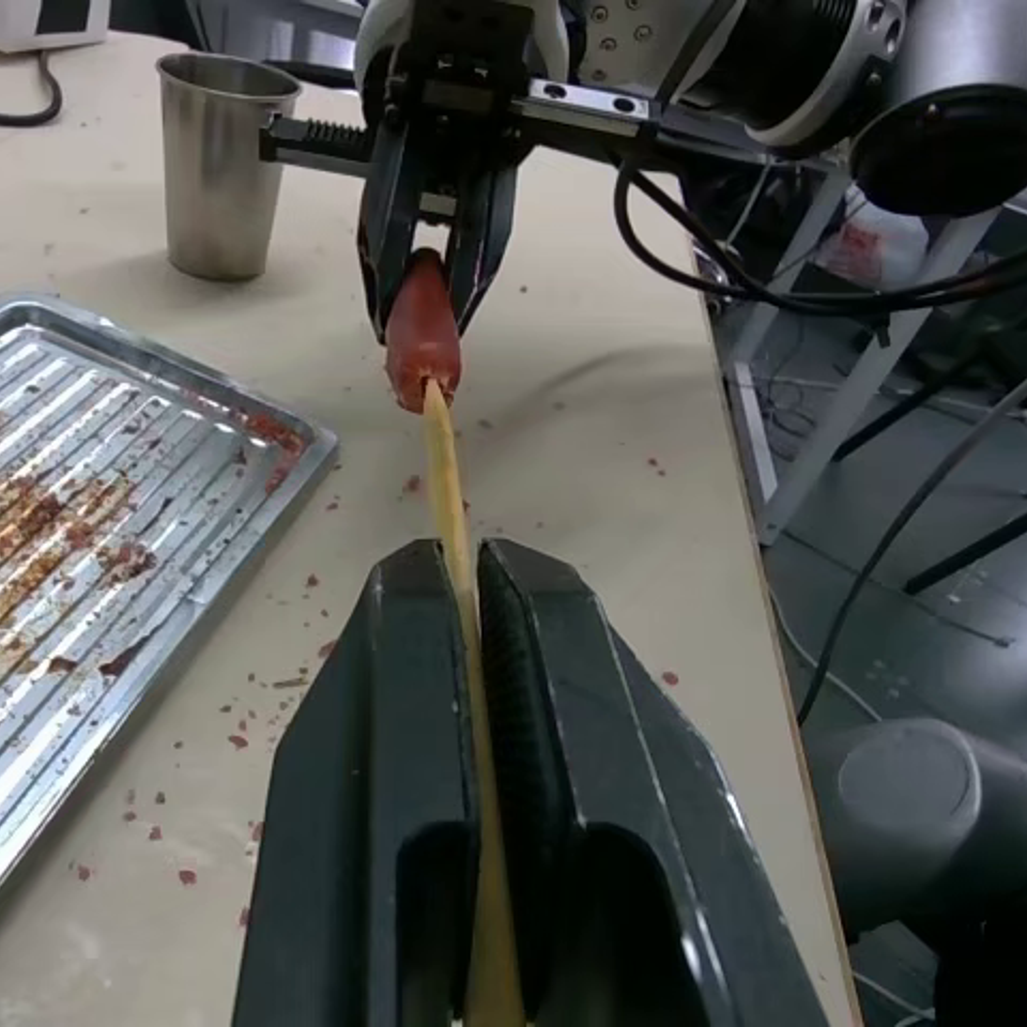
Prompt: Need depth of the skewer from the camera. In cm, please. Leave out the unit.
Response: 13.9

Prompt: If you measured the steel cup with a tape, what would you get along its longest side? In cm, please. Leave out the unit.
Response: 10.0

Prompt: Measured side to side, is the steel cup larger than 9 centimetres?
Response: No

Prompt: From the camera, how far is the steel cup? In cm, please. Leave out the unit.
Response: 35.8

